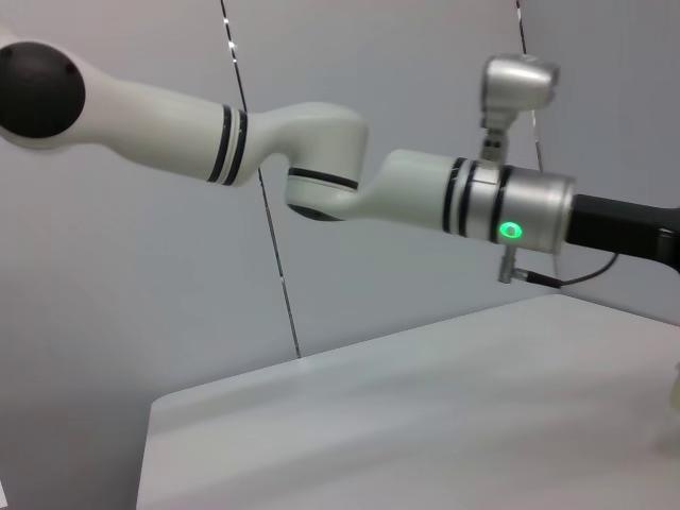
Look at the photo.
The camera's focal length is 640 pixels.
Input: Work out how far the white table at <426, 426> is from the camera's viewpoint. [millimeters] Reply in plain English.
Output: It's 595 mm away.
Input: What is the distance between the camera and pixel <304, 234> in millimeters? Reply in plain English.
Output: Roughly 865 mm.
Input: Along the viewing direction, how far away is pixel <137, 471> in millimeters? Reply in plain English.
Output: Its depth is about 840 mm.
Input: depth check: pixel <513, 201> vs pixel <664, 66>, which is farther
Reply in plain English.
Output: Pixel <664, 66> is more distant.
Input: What distance is pixel <523, 352> from the camera at in millimeters? Reply in plain English.
Output: Around 745 mm.
Input: Would you say pixel <493, 303> is behind pixel <191, 155>, depth-wise, from the camera's view? Write 1 for yes and 0 for no.
Output: 1
Input: Could you work out the distance between pixel <191, 155> and the white table at <426, 426> in millimeters? Reply in plain English.
Output: I'd say 323 mm.
